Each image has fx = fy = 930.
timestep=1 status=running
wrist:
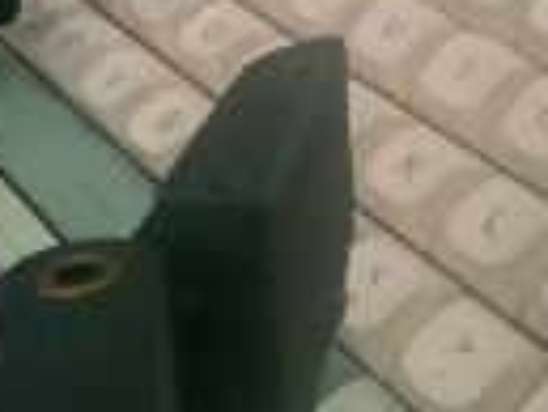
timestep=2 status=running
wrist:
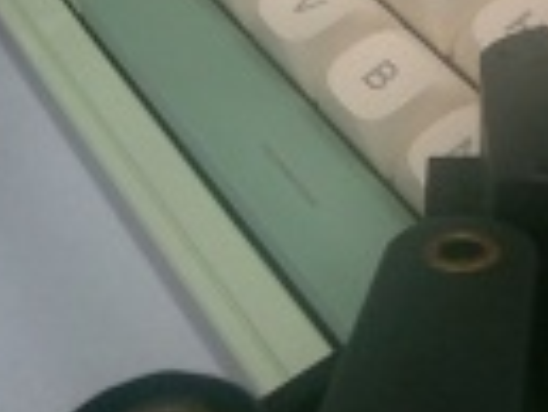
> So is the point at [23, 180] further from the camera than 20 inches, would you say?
nope
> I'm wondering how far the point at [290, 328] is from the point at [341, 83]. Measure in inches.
about 1.4 inches
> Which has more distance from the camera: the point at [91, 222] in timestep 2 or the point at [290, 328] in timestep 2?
the point at [91, 222] in timestep 2
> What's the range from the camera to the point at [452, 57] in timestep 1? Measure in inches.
about 6.1 inches
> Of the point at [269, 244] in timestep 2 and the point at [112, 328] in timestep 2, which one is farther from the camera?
the point at [112, 328] in timestep 2
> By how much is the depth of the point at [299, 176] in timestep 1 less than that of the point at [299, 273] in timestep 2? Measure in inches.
1.6 inches
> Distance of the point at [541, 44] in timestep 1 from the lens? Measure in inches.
about 5.8 inches
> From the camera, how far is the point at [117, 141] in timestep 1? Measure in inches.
about 7.3 inches
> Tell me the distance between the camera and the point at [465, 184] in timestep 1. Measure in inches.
about 5.6 inches
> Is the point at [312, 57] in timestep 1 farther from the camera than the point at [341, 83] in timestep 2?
nope
